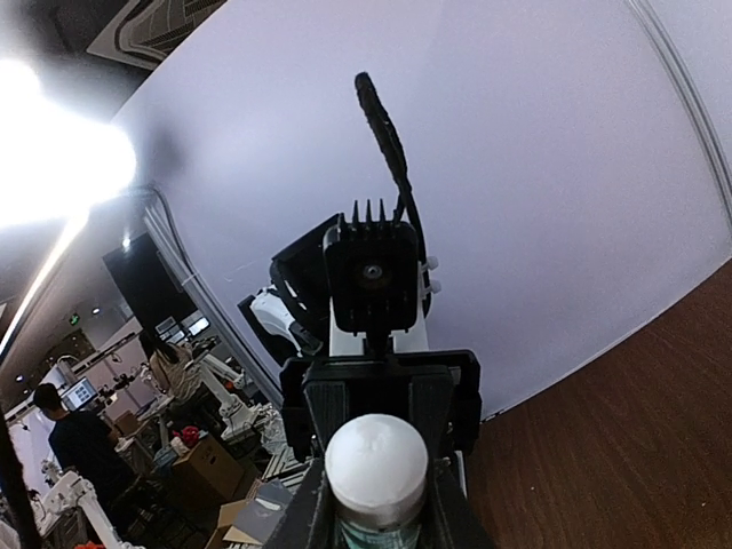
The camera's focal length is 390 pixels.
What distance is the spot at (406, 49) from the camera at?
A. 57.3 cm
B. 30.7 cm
A. 57.3 cm

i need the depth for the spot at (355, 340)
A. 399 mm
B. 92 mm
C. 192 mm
C. 192 mm

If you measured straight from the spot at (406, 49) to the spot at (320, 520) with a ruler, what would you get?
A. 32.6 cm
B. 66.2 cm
B. 66.2 cm

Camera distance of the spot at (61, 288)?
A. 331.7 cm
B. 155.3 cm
A. 331.7 cm

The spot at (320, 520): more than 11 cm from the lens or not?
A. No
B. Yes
A. No

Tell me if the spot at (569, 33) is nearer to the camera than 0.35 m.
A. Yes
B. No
B. No

